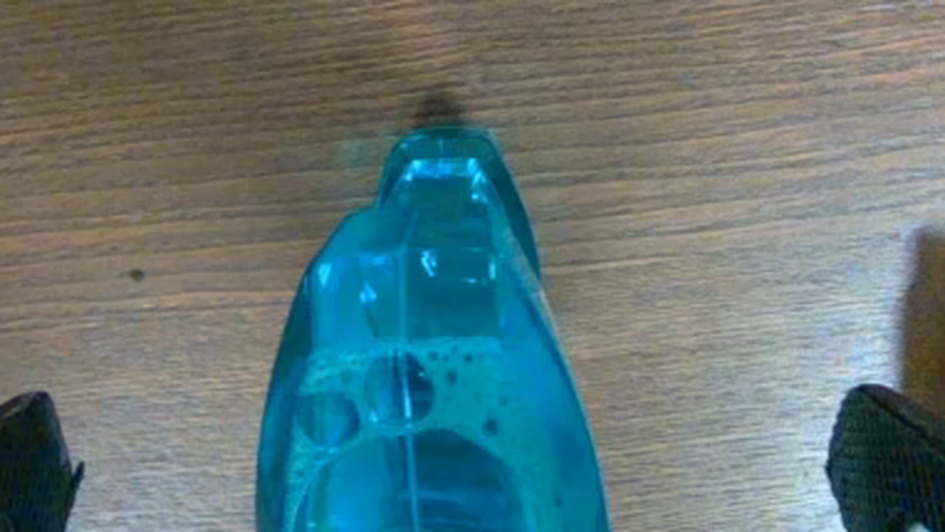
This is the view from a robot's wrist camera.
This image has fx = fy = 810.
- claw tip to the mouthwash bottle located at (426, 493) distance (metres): 0.02
